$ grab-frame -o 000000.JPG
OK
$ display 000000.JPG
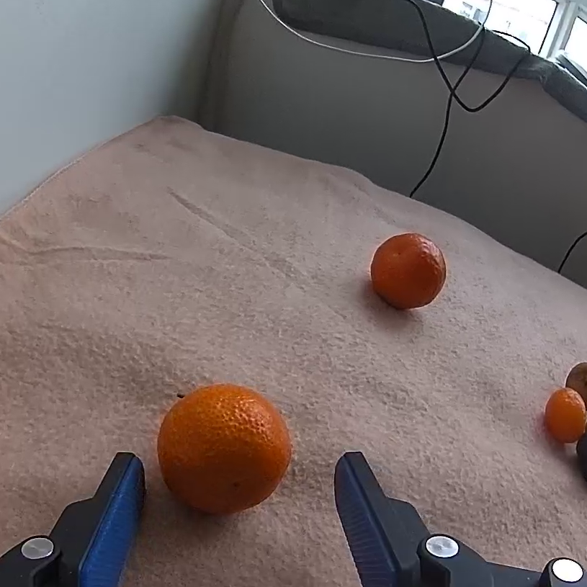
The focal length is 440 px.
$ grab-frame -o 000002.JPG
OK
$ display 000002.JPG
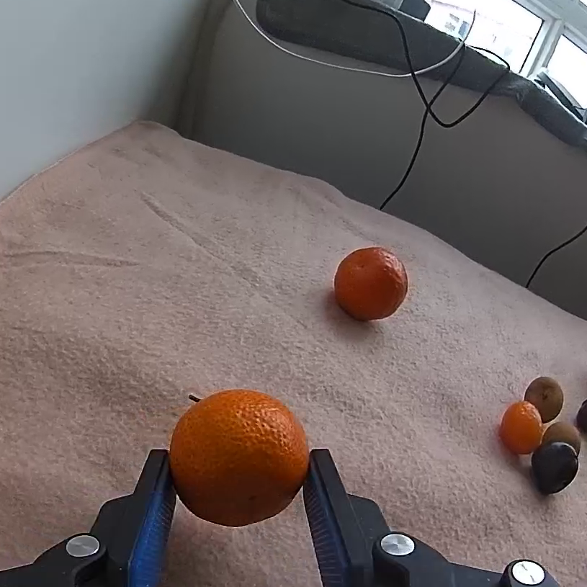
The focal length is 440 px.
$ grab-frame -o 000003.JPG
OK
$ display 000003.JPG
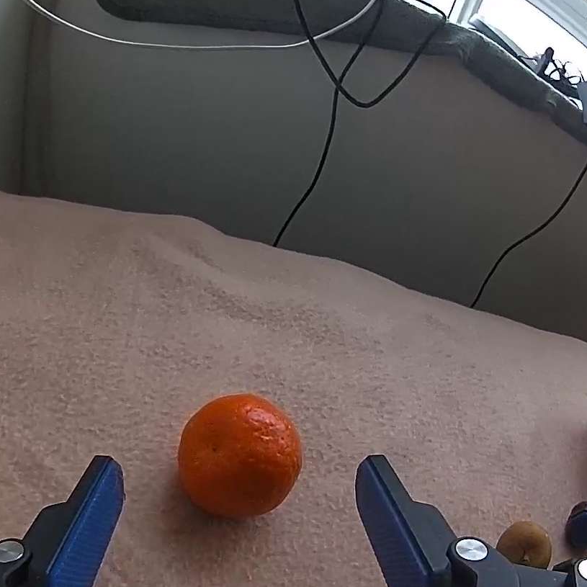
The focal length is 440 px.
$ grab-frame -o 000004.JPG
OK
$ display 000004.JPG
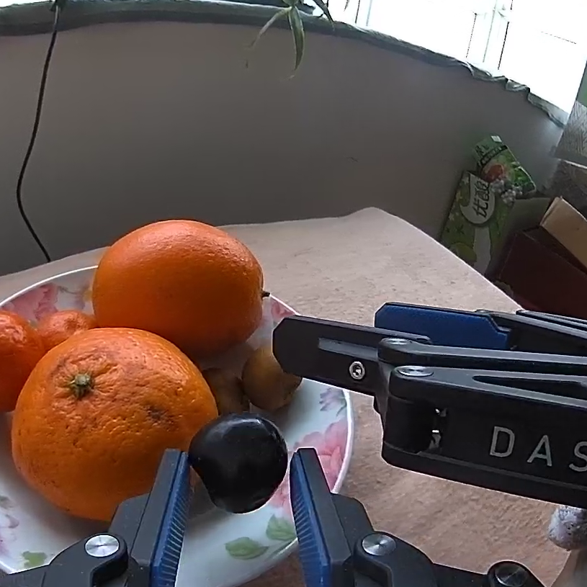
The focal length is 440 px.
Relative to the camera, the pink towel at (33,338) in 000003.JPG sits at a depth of 0.17 m.
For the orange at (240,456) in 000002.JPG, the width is 0.04 m.
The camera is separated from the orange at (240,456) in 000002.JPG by 0.10 m.
